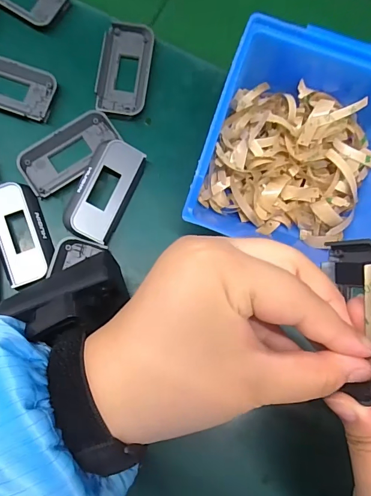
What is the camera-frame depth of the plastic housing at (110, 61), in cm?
28.3
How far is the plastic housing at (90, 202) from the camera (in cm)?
26.6
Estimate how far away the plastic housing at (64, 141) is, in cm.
27.2
